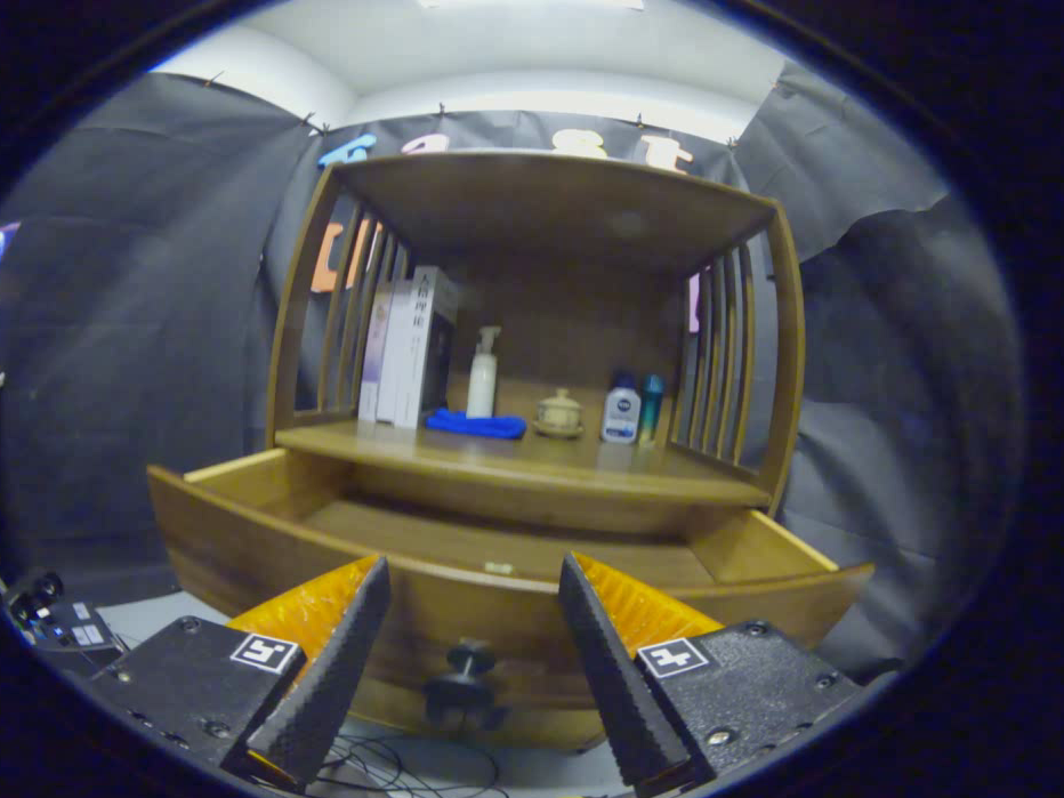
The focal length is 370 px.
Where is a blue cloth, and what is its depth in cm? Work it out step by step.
Location: (448, 420)
Endpoints: (427, 419), (524, 429)
Size in the image = √((524 − 427)² + (429 − 419)²) = 98 px
Real size ≈ 14.0 cm
Distance from the camera = focal length × real size ÷ size in the image = 370 × 14.0 ÷ 98 = 52.9 cm
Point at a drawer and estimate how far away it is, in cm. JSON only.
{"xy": [244, 532], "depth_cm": 16.6}
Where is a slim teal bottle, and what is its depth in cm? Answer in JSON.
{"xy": [651, 380], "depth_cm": 60.0}
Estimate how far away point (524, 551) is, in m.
0.372
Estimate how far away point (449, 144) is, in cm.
90.7
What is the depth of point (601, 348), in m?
0.633
